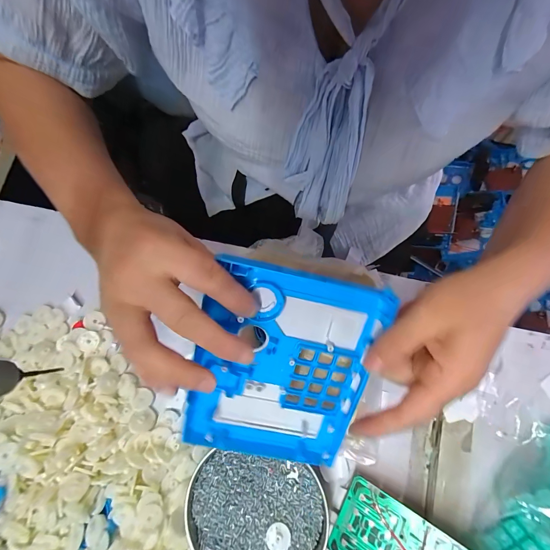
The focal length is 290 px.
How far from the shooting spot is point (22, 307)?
361 mm

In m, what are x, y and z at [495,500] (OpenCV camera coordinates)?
(0.215, 0.220, 0.273)

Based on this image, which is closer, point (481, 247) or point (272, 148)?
point (272, 148)

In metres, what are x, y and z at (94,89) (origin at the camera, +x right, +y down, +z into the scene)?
(-0.179, -0.185, 0.300)

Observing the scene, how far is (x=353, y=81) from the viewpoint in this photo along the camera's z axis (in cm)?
18.6

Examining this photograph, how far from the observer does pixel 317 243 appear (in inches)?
12.84

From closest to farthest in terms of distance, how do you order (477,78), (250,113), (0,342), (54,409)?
(477,78)
(250,113)
(54,409)
(0,342)

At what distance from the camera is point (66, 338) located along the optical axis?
0.333m

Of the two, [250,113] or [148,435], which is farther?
[148,435]

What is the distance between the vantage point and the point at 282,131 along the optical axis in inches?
9.39

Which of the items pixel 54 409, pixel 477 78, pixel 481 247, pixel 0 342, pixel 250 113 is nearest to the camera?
pixel 477 78

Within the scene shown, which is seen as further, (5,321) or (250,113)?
(5,321)

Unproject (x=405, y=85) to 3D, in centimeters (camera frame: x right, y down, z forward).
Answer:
(8.6, -12.4, 19.2)

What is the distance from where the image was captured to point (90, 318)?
345 millimetres

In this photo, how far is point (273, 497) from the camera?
0.290m

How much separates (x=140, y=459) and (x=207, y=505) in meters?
0.082

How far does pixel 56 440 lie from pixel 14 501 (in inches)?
2.19

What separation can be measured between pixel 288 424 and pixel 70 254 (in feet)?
1.126

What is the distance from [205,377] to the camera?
18.6 cm

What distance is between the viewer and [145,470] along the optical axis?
0.296m

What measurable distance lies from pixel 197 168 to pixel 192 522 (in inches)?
17.54

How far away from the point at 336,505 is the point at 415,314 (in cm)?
23.1

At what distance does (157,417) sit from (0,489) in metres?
0.144
